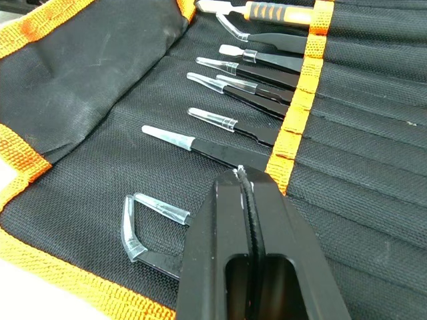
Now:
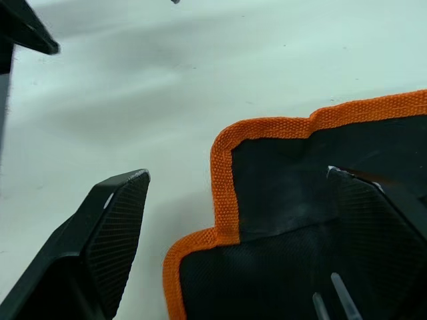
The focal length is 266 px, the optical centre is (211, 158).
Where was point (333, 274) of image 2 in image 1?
moved
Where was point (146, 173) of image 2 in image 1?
out of view
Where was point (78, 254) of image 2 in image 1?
on the gripper
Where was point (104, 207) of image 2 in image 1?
on the gripper
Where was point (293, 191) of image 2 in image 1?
moved
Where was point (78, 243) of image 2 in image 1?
on the gripper
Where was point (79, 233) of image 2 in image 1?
on the gripper
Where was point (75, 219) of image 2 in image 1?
on the gripper
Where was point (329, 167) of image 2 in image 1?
on the gripper
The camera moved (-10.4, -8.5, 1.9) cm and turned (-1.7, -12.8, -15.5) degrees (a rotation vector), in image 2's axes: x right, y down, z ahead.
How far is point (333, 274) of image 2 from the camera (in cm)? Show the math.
Match in image 1: it moved, so can't triangulate
Depth by eye: about 9.7 cm
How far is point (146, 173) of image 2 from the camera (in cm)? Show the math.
Match in image 1: out of view, so can't triangulate
Depth by eye: about 9.6 cm
